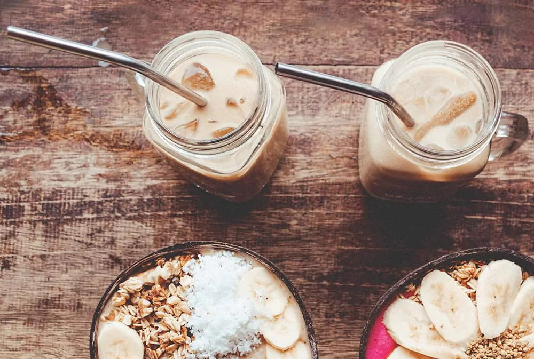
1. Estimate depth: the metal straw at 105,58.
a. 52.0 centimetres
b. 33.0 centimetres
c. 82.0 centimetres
a
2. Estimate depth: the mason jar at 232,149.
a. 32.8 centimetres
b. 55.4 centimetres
b
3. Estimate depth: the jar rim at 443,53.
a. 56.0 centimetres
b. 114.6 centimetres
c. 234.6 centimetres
a
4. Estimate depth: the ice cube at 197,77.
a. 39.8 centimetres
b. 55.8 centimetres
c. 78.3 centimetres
b
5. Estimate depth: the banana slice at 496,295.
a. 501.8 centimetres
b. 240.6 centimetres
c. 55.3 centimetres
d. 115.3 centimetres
c
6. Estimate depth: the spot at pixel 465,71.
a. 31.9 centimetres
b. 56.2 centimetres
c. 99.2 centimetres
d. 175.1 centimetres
b
